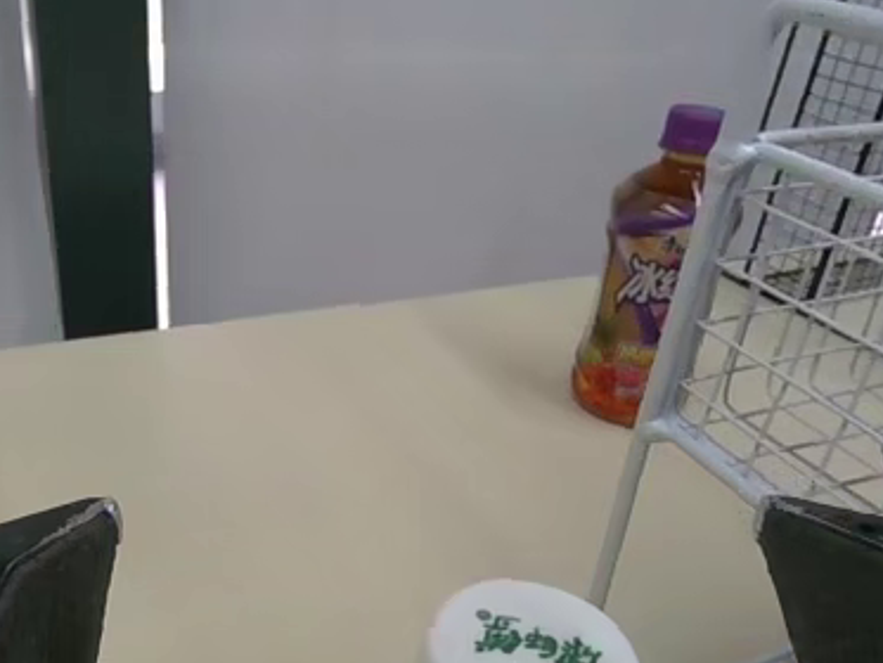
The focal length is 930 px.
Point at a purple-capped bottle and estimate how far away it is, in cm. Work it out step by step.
Pixel: (645, 264)
Edge pixels: (596, 415), (681, 106)
Apparent size = sqrt((681 - 596)**2 + (415 - 106)**2) = 320 px
True size ~ 15.4 cm
Depth = focal length * true size / apparent size = 930 * 15.4 / 320 = 44.8 cm
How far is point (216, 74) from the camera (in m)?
0.631
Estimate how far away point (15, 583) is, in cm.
7.3
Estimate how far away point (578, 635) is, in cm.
12.5
